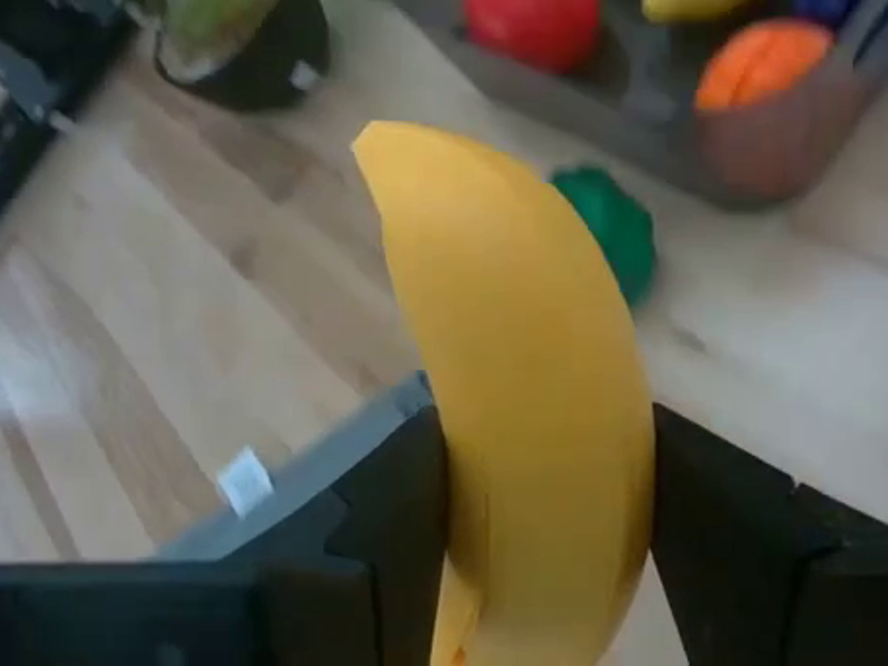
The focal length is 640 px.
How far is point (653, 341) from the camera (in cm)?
23.9
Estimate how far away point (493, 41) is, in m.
0.264
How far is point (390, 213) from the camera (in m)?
0.088
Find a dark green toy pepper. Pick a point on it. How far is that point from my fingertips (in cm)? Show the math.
Where the fingertips would meet: pixel (542, 428), depth: about 10.9 cm
Dark green toy pepper: pixel (616, 217), depth: about 21.5 cm
Forward = object depth - fingertip depth = 21.5 - 10.9 = 10.6 cm
Right of the fingertips: about 3.5 cm
Down from the fingertips: about -5.3 cm
Total distance = sqrt(forward^2 + right^2 + down^2) = sqrt(10.6^2 + 3.5^2 + (-5.3)^2) = 12.4 cm
